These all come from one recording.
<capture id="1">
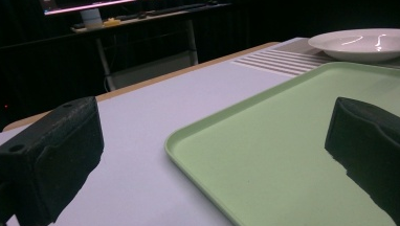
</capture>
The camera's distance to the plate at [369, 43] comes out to 20.3 inches.
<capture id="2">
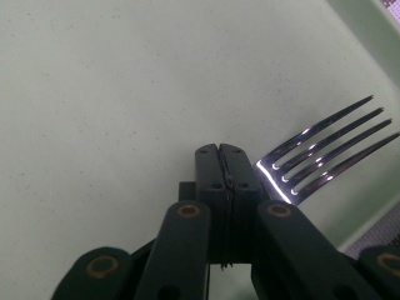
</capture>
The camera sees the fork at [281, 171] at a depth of 4.5 inches.
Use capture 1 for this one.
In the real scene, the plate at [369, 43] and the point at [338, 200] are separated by 19.2 inches, point to point.
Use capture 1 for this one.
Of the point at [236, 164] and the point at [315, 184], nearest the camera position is the point at [315, 184].
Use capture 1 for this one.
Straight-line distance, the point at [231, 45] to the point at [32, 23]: 60.0 inches.
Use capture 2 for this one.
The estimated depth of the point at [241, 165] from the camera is 3.3 inches.
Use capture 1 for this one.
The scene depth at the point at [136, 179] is 9.4 inches.
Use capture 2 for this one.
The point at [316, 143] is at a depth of 4.6 inches.
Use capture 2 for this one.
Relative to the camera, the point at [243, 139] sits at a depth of 4.6 inches.
